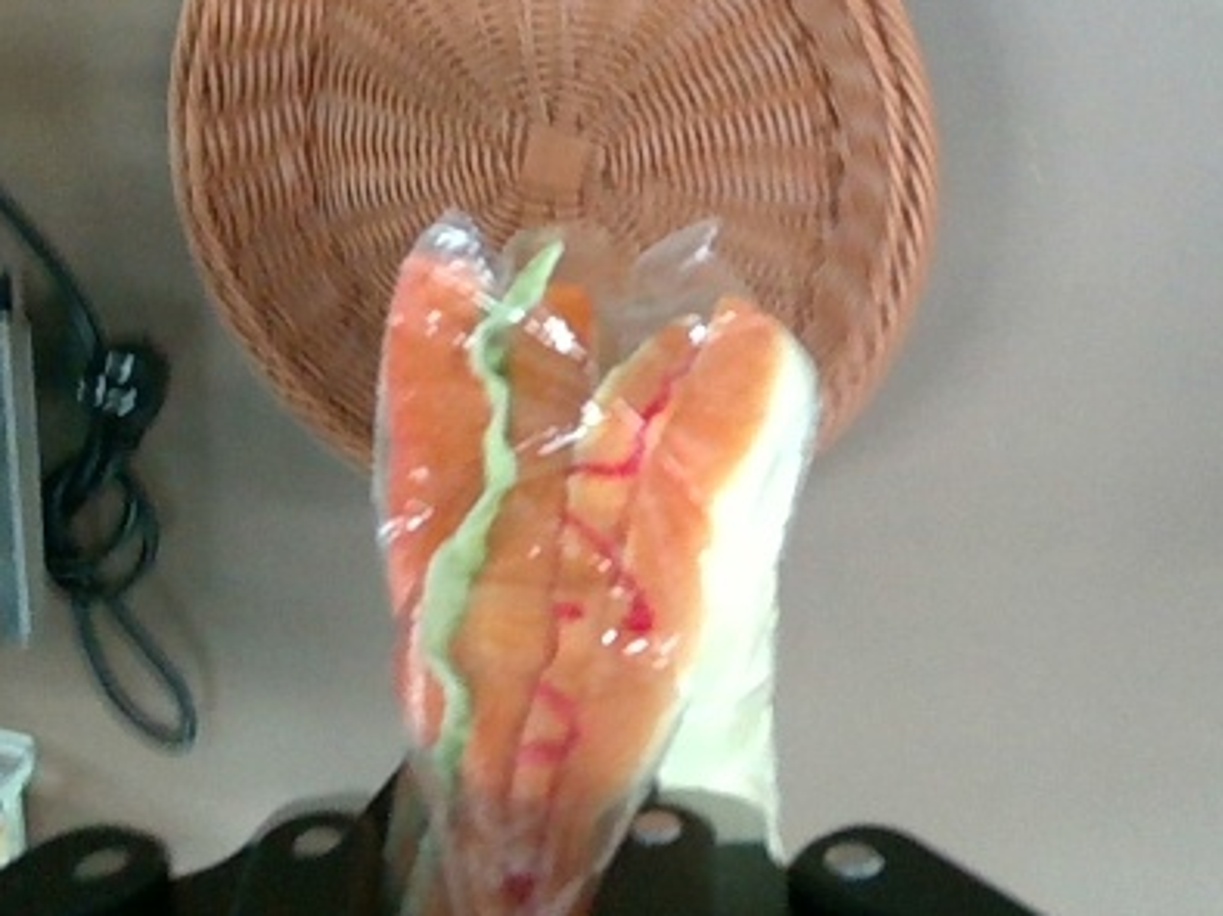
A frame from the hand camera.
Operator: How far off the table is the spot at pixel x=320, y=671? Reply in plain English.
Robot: Its height is 0 centimetres.
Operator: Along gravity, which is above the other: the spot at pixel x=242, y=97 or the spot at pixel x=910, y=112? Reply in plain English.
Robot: It's the spot at pixel x=910, y=112.
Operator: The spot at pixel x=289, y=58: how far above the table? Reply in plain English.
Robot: It's 2 centimetres up.
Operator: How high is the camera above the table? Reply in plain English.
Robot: The camera is at 48 centimetres.
